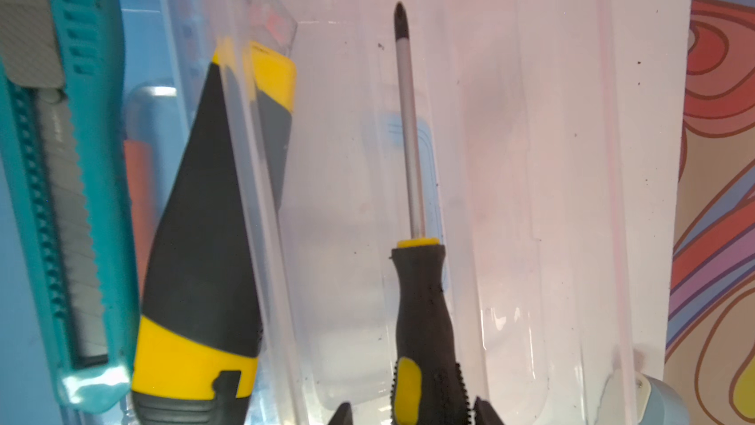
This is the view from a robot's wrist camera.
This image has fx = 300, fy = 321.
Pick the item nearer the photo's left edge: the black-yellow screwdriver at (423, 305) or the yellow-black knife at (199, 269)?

the yellow-black knife

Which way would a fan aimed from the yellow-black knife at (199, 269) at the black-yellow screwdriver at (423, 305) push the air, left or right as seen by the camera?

right

